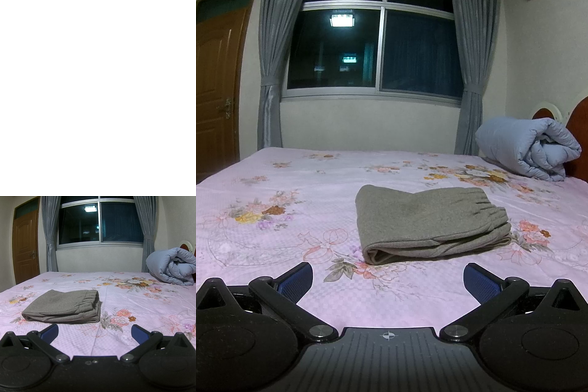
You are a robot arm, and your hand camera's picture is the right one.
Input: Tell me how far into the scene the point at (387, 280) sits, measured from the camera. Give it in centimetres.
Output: 30
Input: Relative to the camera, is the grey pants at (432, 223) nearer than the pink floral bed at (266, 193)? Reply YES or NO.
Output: YES
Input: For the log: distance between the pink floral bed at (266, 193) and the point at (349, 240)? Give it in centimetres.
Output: 39
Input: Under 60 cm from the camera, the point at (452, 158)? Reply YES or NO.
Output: NO
